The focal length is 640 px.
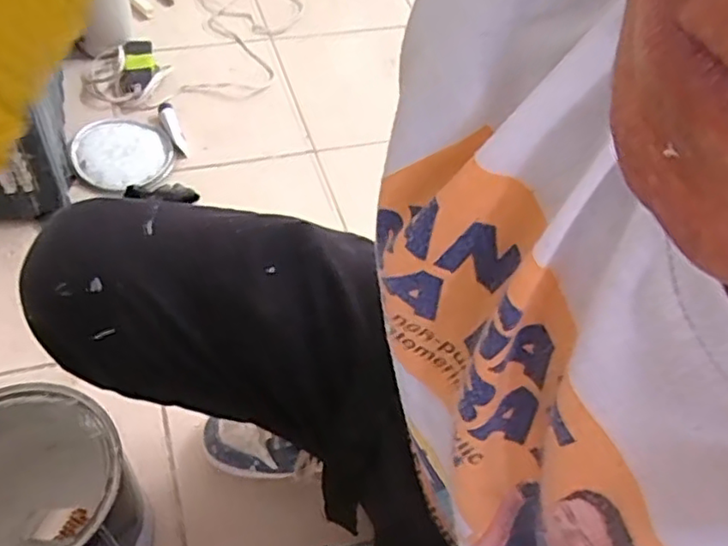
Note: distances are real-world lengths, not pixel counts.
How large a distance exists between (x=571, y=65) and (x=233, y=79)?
105.8 centimetres

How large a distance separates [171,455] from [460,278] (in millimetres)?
550

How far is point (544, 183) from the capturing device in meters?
0.220

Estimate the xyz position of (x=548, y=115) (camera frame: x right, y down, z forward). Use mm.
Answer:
(57, -49, 208)

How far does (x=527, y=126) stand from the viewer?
0.212 meters

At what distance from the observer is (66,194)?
94.2cm

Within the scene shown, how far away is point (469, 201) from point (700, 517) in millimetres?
122

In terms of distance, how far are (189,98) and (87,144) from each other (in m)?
0.202

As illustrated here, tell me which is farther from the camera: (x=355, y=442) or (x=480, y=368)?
(x=355, y=442)

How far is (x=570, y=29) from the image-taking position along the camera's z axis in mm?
203

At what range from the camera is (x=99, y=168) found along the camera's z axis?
977 mm

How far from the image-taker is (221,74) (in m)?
1.168

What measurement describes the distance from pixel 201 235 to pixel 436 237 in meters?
0.234

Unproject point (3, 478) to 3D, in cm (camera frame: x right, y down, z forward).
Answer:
(-36.9, 21.0, 61.2)

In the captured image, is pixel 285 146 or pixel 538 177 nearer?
pixel 538 177

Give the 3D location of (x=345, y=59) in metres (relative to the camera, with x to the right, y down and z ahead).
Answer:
(-0.034, -0.372, 1.139)

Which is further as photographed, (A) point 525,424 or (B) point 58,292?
(B) point 58,292

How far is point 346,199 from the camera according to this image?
3.666ft

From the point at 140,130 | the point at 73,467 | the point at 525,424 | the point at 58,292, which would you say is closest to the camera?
the point at 525,424

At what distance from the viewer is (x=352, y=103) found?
1131mm

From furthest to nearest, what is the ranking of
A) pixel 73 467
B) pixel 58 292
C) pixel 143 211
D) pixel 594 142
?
pixel 73 467, pixel 143 211, pixel 58 292, pixel 594 142

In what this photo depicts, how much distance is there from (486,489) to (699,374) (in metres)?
0.132

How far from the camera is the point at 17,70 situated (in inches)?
10.77
